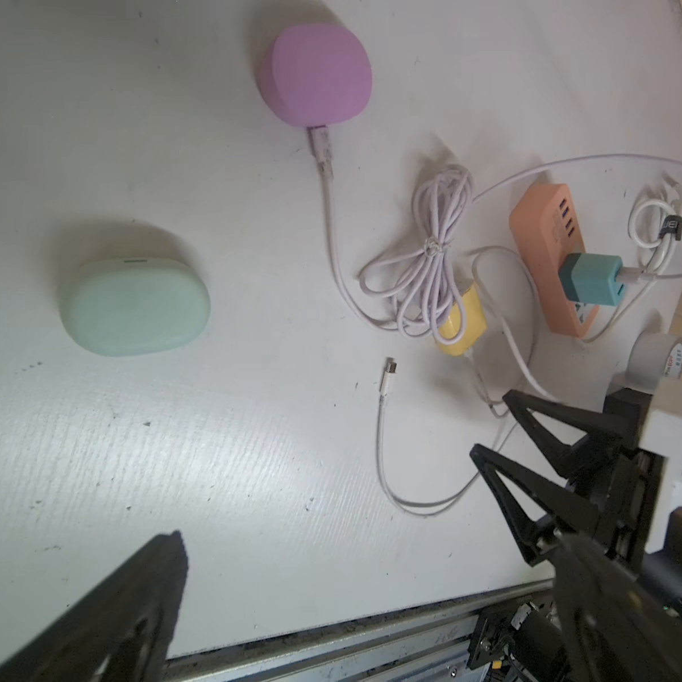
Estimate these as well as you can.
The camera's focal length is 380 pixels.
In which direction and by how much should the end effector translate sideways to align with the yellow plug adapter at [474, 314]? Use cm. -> 8.3 cm right
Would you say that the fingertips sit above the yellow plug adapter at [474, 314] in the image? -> no
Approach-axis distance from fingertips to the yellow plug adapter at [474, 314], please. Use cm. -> 21.2 cm
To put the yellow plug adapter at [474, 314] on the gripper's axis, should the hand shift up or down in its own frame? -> down
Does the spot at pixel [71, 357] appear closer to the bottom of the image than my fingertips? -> no
